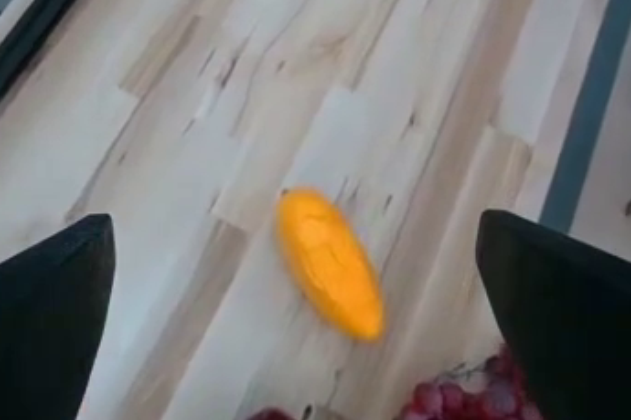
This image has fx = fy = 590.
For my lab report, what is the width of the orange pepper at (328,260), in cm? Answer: 5cm
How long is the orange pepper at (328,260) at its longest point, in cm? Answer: 11cm
